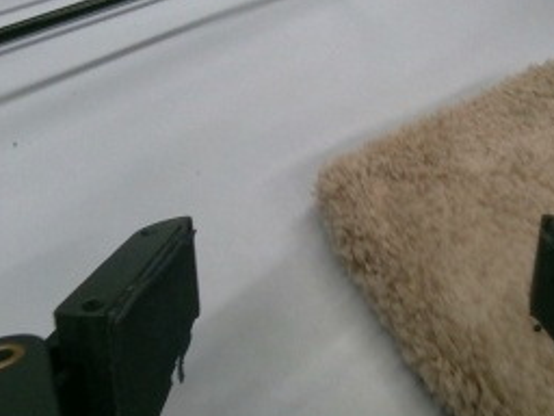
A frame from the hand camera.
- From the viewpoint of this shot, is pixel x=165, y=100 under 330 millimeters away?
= Yes.
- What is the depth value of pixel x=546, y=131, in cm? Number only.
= 16.2
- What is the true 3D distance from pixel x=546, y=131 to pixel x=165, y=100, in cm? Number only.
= 13.7
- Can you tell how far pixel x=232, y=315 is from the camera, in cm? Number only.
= 13.4
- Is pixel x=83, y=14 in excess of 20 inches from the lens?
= No.
